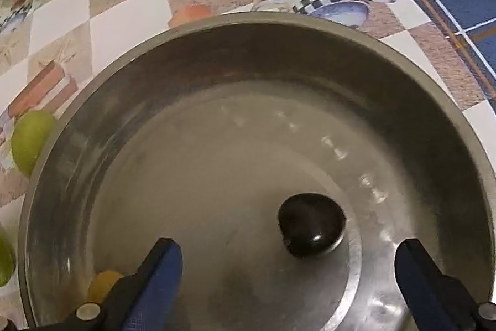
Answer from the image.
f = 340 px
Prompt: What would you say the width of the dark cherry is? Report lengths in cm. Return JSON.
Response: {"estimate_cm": 2.8}

